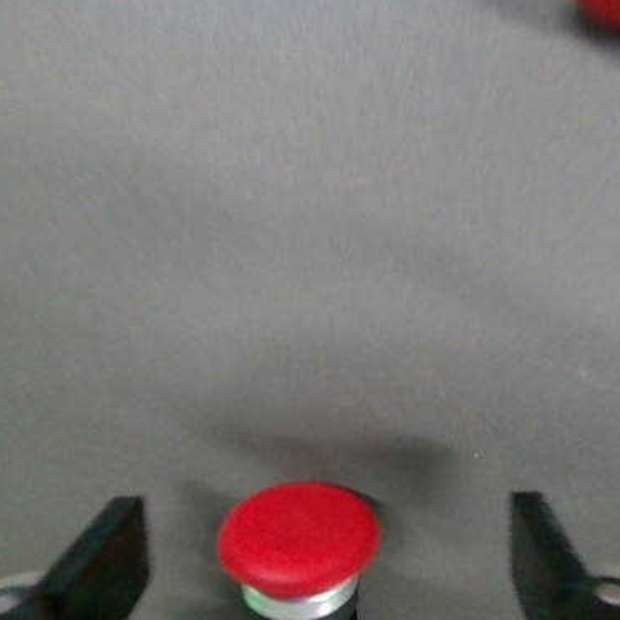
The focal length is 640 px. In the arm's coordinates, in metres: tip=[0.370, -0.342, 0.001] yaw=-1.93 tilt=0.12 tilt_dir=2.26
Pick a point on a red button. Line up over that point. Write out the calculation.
Red button: at (297, 537)
Going straight down, the gripper lands at: (331, 538)
Gap right in the picture ≈ -0.006 m
Gap up in the picture ≈ 0.010 m
Picture right, in the arm's axes = (cos(yaw), sin(yaw)) = (cos(-1.93), sin(-1.93)) = (-0.352, -0.936)
Picture up, in the arm's axes = (-sin(yaw), cos(yaw)) = (0.936, -0.352)
Move = gap right × picture right + gap up × picture up = -0.006 × (-0.352, -0.936) + 0.010 × (0.936, -0.352) = (0.011, 0.002) m
New position = tip + move = (0.370, -0.342) + (0.011, 0.002) = (0.381, -0.340) m
Distance to move = √(0.011² + 0.002²) = 0.011 m
Lined up before the move (within 0.02 m)? 0.011 < 0.02, so yes
